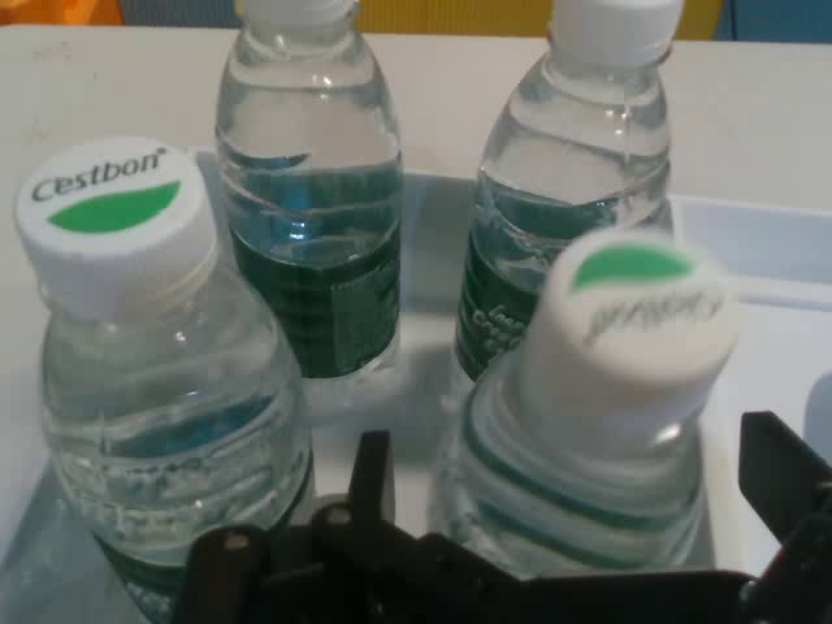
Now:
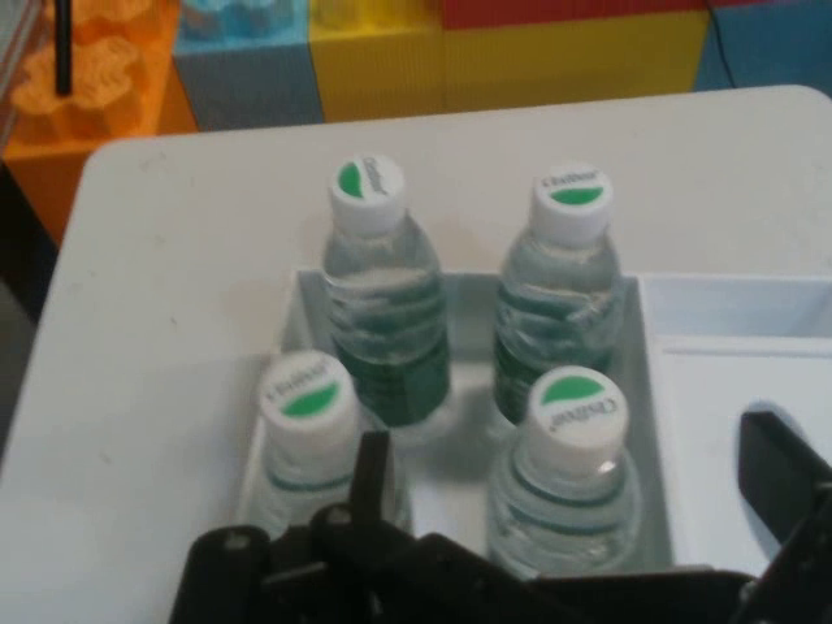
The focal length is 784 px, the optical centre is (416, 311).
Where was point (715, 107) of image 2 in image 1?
[745, 57]
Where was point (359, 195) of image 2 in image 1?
out of view
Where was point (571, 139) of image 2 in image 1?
hidden
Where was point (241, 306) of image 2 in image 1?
hidden
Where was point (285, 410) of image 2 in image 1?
[61, 219]
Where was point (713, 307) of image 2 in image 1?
[762, 256]
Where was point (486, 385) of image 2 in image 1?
[447, 342]
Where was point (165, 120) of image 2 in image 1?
hidden
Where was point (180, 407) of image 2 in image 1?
[16, 337]
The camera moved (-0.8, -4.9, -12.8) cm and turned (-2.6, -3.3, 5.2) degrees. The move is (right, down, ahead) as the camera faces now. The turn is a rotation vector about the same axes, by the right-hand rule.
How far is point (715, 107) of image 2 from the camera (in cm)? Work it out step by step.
In image 1: (745, 57)
Lens distortion: small
Corrected for the turn = (745, 57) rotated by (2.6, 3.3, -5.2) degrees = (778, -22)
Shift in y = -22 - 107 = -129 px
Pixels from centre = -22 - 311 = -333 px
Depth = (focal length · move down - pixels from centre · move ahead) / shift = (784 · (-4.9) - (-333) · (-12.8)) / (-129) = (-3841.6 - 4262.4) / (-129) = -8104 / (-129) = 62.8 cm
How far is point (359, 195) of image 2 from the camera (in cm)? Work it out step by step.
In image 1: out of view, so can't triangulate
Estimated depth ≈ 32.5 cm
